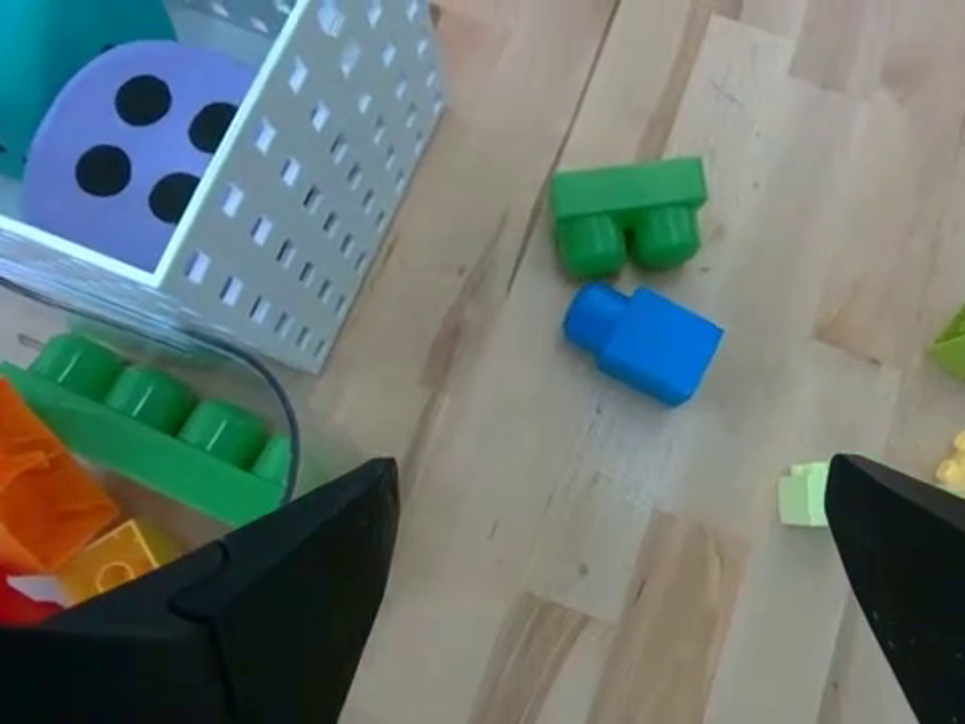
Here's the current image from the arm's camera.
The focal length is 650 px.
Is the green plastic building brick at 624,208 offset from the gripper's forward axis by at most 1.6 cm? Reply YES or NO.
Answer: NO
Is the blue plastic building brick at 650,340 sitting within 5 cm of the gripper's centerline? Reply YES or NO.
Answer: YES
gripper goes 30 cm forward, fingertips past the blue plastic building brick at 650,340? Reply YES or NO.
Answer: YES
